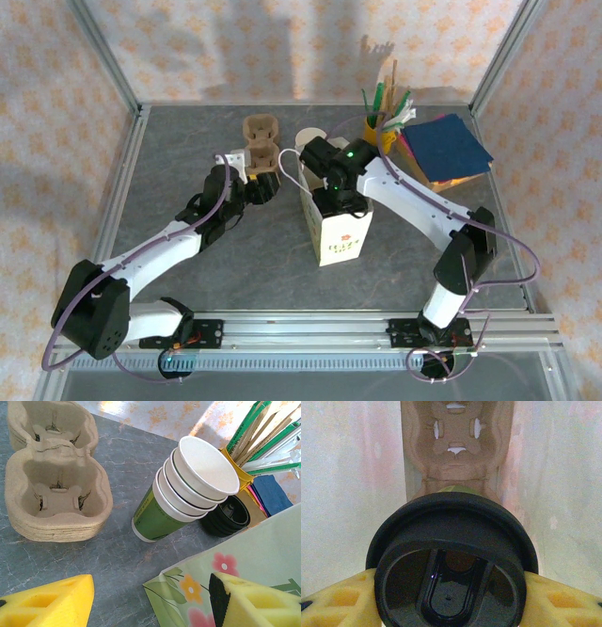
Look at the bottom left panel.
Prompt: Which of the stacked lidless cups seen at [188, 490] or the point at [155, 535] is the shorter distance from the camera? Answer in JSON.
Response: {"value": "stacked lidless cups seen at [188, 490]"}

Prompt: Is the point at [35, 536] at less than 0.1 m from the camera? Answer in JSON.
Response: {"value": false}

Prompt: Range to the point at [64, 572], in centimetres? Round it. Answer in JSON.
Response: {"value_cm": 23}

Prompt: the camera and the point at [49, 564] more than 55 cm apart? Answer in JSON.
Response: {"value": false}

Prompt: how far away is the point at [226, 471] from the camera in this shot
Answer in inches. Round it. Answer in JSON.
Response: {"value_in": 9}

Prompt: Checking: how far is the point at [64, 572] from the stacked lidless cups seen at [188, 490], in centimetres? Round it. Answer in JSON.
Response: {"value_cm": 18}

